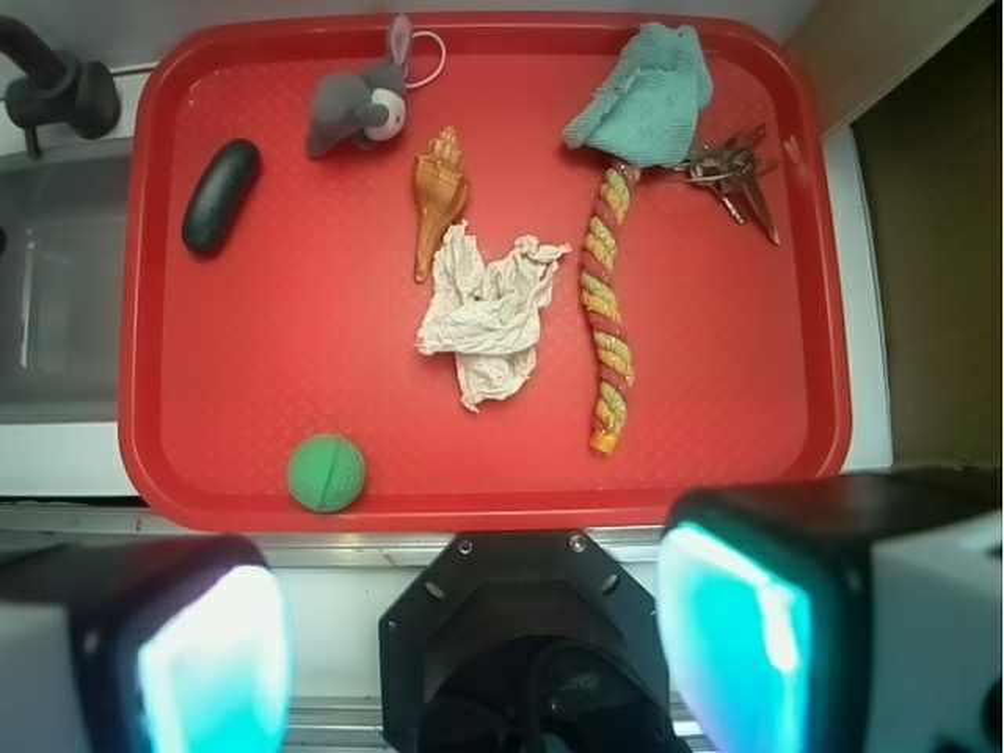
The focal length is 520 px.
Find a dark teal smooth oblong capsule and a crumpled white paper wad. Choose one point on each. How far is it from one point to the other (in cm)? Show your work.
Dark teal smooth oblong capsule: pixel (221, 195), depth ≈ 30.8 cm
Crumpled white paper wad: pixel (490, 311), depth ≈ 29.6 cm
Gap across the image ≈ 17.9 cm
Depth gap = 30.8 − 29.6 = 1.2 cm
Total distance = √(gap across the image² + depth gap²) = √(17.9² + 1.2²) = 17.9 cm
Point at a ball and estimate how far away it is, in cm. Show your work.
Pixel: (327, 472)
Edge pixels: (287, 474), (366, 474)
Span in the image = 366 − 287 = 79 px
Physical span ≈ 4.2 cm
Depth = focal length × physical span / span in the image = 520 × 4.2 / 79 = 27.6 cm
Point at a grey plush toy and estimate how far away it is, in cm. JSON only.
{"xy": [358, 105], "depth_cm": 29.8}
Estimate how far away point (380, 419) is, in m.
0.310
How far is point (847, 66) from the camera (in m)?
0.286
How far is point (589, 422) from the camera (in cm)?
30.9
